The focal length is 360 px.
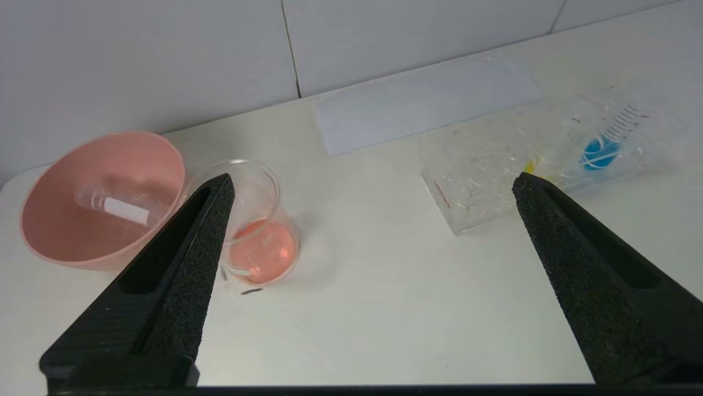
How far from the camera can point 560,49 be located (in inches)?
20.64

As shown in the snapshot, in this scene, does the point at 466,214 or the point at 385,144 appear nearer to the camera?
the point at 466,214

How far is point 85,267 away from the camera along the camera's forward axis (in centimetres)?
30.0

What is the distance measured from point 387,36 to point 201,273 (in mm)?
449

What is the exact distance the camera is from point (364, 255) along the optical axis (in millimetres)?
371

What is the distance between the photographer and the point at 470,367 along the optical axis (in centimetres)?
30.9

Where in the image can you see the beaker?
(263, 249)

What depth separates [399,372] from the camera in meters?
0.310

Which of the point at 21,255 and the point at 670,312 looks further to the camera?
the point at 21,255

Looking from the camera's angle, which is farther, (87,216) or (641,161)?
(641,161)

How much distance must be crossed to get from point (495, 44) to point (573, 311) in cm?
54.5

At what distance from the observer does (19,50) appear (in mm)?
338

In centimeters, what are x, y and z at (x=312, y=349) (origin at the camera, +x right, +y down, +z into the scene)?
(-3.2, 14.1, 32.5)

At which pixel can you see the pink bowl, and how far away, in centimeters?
(65, 242), 34.6 centimeters

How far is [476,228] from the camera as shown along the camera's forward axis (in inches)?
14.95

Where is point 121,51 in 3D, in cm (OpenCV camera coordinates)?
(-23.9, -15.1, 37.0)

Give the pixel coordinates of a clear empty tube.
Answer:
(124, 205)

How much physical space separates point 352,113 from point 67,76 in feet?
1.047

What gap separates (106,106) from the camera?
0.412 m

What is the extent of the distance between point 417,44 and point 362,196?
239mm
